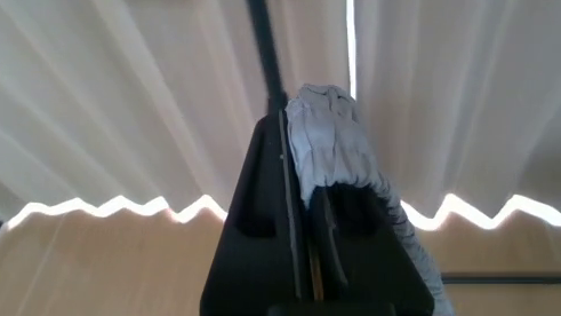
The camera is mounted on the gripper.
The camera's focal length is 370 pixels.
Please compute the straight-line distance between the point at (497, 244) and the point at (169, 125). In cm, please. A rough figure will do. Just the number.

96

i need the depth for the point at (497, 244)
In cm, please. A rough figure will do. Just the number.

112

Give me the depth of the point at (289, 64). In cm, please. A rough figure will do. Just the number.

78

Please report how much more distance separates the camera from the point at (57, 295) than from the point at (169, 125). In cm, please. A rough figure will do. Just the number.

30

How far into the scene is the point at (545, 10), counting from the camera, in cm? A rough figure will do. Just the number.

62

What's the camera's distance to the point at (32, 270), in cm? A rough figure will do. Just the number.

131

Given 50 centimeters, is the point at (30, 278) nearer the camera than that?

no

